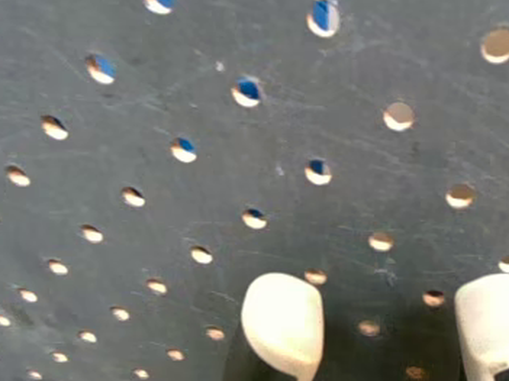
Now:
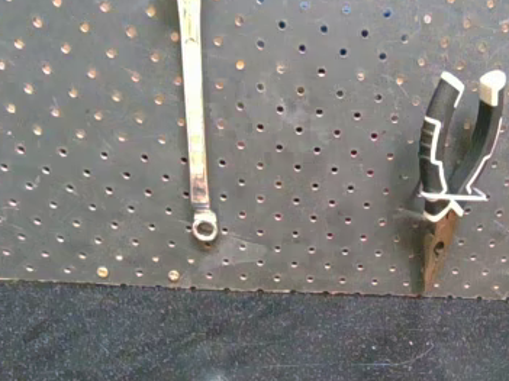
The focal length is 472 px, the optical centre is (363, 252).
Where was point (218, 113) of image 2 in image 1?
out of view
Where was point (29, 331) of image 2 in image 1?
out of view
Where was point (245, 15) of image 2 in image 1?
out of view
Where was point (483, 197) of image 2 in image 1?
out of view
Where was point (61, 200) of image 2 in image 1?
out of view
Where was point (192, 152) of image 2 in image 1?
out of view
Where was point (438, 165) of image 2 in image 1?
out of view
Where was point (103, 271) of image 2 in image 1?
out of view
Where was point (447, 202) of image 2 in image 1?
out of view
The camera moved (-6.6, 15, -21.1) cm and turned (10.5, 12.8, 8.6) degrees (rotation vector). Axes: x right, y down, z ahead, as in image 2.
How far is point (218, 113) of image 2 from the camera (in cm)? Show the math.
Same point in image 1: out of view, so can't triangulate
Estimated depth: about 31.5 cm
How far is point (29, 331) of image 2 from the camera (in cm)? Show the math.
Same point in image 1: out of view, so can't triangulate
Estimated depth: about 31.8 cm
